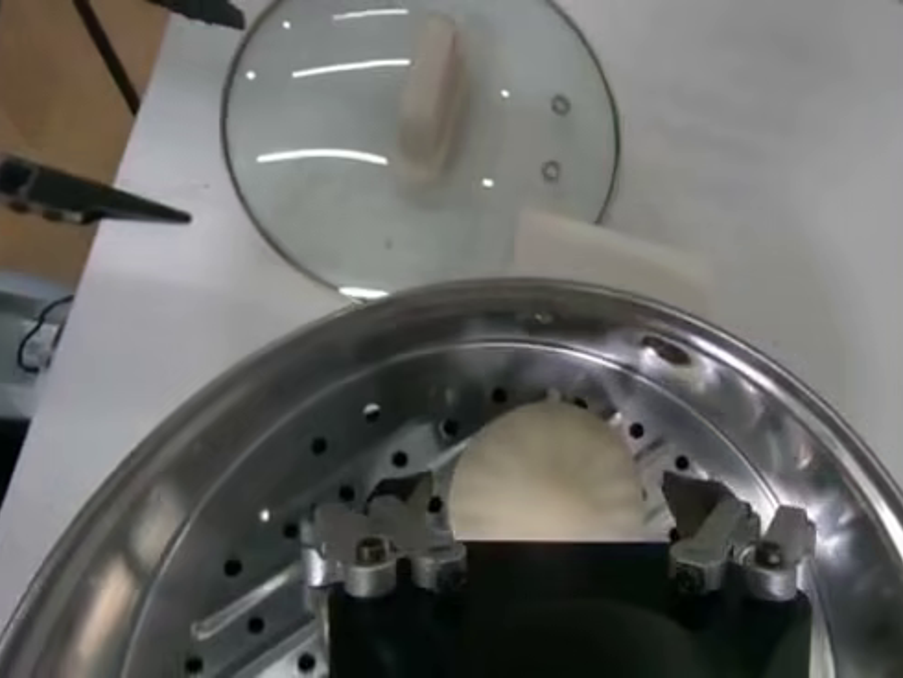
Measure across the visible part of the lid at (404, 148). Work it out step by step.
Actual size ≈ 27.6 cm
Edge pixels: (225, 148), (616, 148)
Size in the image = 616 - 225 = 391 px
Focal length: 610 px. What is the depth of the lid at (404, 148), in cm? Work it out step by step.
Depth = focal length · actual size / size in the image = 610 · 27.6 / 391 = 43.1 cm
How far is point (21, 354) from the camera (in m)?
0.847
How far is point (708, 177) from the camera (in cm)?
46.2
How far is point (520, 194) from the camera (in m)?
0.430
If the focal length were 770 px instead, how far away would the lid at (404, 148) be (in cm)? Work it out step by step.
Depth = focal length · actual size / size in the image = 770 · 27.6 / 391 = 54.4 cm
